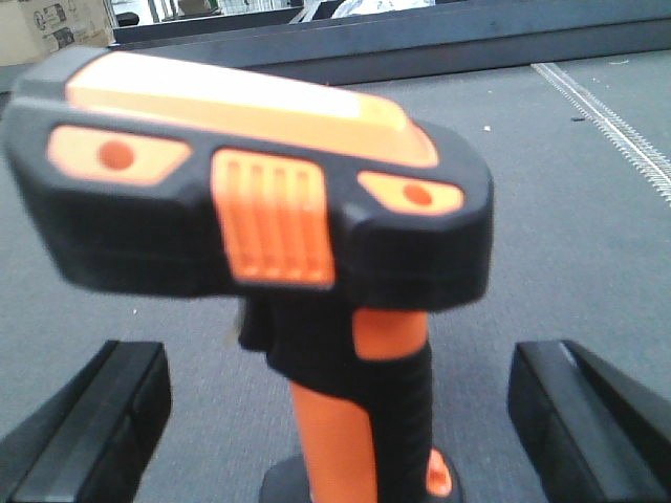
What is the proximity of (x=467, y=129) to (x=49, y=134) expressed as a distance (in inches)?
19.23

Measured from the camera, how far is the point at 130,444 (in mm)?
90

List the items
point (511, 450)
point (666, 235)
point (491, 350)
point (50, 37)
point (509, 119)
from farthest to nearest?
1. point (50, 37)
2. point (509, 119)
3. point (666, 235)
4. point (491, 350)
5. point (511, 450)

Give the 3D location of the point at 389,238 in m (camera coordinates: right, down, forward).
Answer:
(0.011, 0.000, 0.100)

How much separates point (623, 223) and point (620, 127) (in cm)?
17.6

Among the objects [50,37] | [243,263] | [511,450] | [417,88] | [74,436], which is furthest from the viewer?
[50,37]

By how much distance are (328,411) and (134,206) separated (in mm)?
89

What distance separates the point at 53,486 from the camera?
73 mm

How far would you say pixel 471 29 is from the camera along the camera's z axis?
670 mm

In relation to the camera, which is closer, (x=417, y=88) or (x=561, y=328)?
(x=561, y=328)

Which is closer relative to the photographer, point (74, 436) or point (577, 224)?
point (74, 436)

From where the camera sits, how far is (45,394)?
0.961ft

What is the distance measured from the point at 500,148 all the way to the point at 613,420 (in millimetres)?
428

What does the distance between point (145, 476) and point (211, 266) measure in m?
0.183

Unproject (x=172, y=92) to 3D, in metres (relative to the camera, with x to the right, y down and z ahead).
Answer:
(-0.033, -0.030, 0.108)

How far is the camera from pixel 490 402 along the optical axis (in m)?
0.250

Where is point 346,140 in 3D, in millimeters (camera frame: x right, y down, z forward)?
(3, -20, 109)

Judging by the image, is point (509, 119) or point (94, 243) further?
point (509, 119)

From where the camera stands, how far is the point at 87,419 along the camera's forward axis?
84 mm

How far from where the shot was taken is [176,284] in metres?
0.102

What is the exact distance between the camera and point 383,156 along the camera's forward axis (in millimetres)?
109

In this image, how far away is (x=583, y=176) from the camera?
1.378 feet

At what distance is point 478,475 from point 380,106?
172 millimetres
